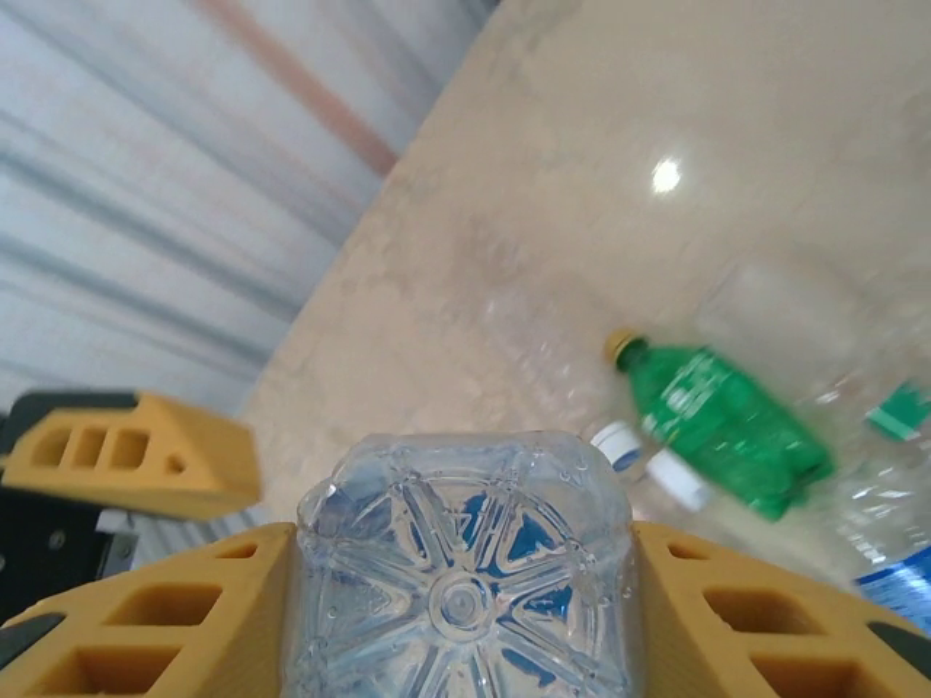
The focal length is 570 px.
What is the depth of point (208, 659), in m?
0.062
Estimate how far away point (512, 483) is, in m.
0.086
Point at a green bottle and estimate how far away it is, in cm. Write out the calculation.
Position in the image: (703, 407)
Edges: (609, 337), (805, 485)
Size in pixels = √((805 − 609)² + (485 − 337)²) = 246 px
True size ≈ 15.6 cm
Distance = focal length × true size ÷ size in pixels = 570 × 15.6 ÷ 246 = 36.1 cm
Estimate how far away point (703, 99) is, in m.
0.481
